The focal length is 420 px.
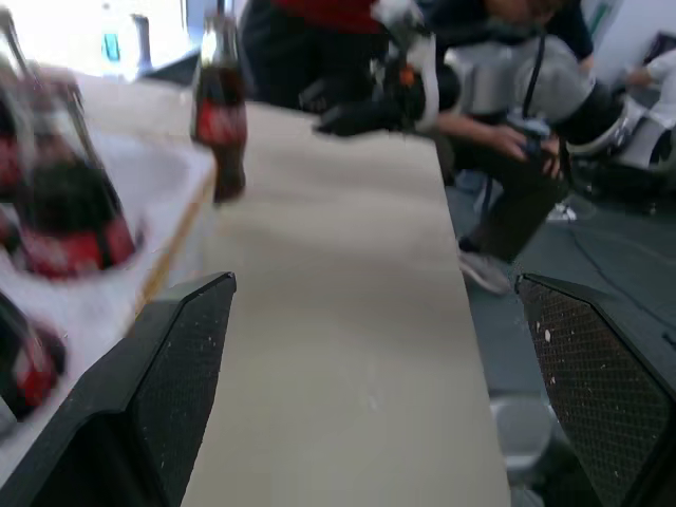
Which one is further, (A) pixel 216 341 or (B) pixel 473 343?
(B) pixel 473 343

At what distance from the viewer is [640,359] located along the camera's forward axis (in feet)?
0.207

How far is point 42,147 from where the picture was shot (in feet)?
0.632

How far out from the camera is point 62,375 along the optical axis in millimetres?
183

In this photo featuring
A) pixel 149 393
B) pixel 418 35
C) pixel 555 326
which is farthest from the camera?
pixel 418 35

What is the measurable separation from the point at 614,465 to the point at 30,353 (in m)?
0.201

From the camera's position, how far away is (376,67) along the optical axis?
1.248 ft

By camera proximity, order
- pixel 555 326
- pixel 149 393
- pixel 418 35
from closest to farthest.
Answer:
1. pixel 149 393
2. pixel 555 326
3. pixel 418 35

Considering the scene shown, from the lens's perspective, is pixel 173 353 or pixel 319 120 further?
pixel 319 120

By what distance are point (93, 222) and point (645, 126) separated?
0.486 meters

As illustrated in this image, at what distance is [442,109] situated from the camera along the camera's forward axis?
0.391 m

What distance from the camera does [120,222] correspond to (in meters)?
0.230

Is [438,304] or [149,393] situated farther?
[438,304]

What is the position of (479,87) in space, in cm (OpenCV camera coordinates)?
(13.8, -16.4, 40.6)

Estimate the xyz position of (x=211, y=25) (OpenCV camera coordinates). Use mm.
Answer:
(-112, -204, 369)

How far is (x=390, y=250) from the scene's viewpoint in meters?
0.455

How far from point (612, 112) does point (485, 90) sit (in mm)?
133

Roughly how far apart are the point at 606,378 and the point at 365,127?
0.331 m

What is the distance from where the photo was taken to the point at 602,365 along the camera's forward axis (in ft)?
0.233

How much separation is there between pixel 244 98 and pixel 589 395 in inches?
15.47

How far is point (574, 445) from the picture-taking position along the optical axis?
7.8cm

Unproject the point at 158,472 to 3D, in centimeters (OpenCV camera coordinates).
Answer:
(-2.7, 3.3, 6.3)

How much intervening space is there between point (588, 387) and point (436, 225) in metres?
0.448
